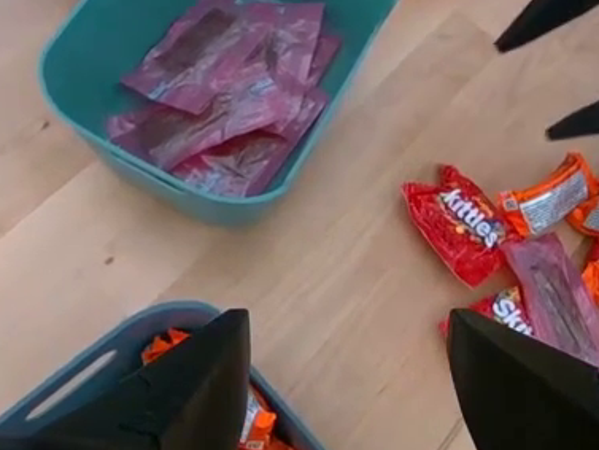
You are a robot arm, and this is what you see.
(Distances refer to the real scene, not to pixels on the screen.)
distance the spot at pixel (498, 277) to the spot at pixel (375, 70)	17.8 centimeters.
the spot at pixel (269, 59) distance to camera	35.3 centimeters.
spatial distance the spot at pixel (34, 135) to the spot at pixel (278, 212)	16.6 centimeters.
